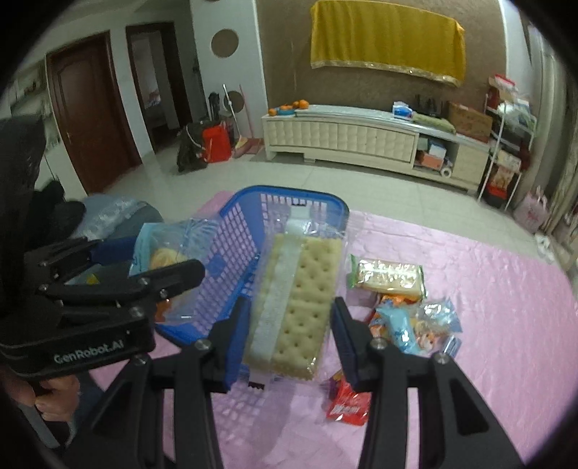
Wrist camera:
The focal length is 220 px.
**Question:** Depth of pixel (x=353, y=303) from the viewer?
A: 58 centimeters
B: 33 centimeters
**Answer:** B

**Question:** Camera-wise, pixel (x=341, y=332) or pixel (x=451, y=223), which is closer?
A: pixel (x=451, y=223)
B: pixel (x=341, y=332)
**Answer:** B

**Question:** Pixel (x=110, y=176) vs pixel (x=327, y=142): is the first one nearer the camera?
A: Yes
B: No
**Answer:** B

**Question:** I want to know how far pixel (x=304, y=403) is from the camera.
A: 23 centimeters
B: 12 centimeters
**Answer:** A

